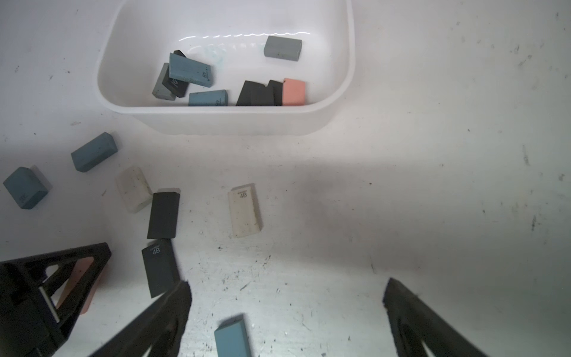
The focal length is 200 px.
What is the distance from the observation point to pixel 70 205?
229 millimetres

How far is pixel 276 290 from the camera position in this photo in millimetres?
189

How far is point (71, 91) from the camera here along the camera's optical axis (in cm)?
27.5

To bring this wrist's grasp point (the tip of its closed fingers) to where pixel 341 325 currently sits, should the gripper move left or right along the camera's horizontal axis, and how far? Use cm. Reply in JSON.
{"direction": "right", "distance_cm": 4.8}

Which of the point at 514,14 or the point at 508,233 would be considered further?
the point at 514,14

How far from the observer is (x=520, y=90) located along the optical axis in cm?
22.5

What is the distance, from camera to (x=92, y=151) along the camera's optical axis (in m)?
0.234

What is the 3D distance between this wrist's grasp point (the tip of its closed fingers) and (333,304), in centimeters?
11.3

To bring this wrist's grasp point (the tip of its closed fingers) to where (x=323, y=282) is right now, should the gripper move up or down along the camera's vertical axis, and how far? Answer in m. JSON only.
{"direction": "down", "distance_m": 0.041}

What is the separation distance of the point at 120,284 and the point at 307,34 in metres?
0.342

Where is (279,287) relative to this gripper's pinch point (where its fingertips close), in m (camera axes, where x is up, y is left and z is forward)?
(-0.047, 0.006, 0.094)

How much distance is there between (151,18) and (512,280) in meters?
0.460

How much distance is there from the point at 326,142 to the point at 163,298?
192 mm

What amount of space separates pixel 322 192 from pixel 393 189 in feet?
0.235

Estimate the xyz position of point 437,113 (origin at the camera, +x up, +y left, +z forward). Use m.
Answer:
(0.067, -0.171, 0.225)

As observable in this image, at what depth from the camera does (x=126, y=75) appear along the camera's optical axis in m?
0.229

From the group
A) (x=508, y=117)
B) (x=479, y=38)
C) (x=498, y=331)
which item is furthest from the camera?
(x=479, y=38)

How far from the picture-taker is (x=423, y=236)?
192mm

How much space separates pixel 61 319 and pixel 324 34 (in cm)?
36.4

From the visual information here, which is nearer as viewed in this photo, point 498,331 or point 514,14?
point 498,331

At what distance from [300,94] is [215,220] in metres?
0.158

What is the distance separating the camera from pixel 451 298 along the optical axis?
17.7 cm

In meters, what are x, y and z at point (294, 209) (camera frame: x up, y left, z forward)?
(-0.032, -0.009, 0.208)

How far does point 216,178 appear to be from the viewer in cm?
22.4

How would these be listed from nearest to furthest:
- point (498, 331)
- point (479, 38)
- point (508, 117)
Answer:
point (498, 331)
point (508, 117)
point (479, 38)

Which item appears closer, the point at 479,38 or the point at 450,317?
the point at 450,317

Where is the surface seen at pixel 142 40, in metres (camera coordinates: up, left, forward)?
(0.159, 0.181, 0.251)
